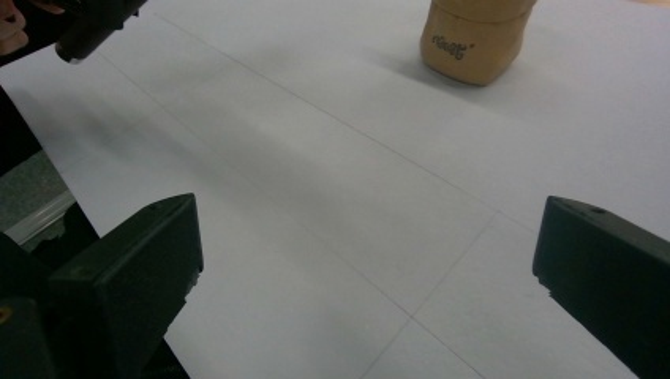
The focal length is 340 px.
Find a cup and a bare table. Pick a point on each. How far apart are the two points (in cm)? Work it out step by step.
Cup: at (473, 40), depth ≈ 26.5 cm
Bare table: at (340, 206), depth ≈ 24.5 cm
Offset across the image ≈ 16.4 cm
Depth offset = 26.5 − 24.5 = 2.0 cm
Straight-line distance = √(offset across the image² + depth offset²) = √(16.4² + 2.0²) = 16.5 cm
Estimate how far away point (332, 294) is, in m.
0.209
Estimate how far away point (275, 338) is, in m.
0.198
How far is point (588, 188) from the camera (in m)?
0.227
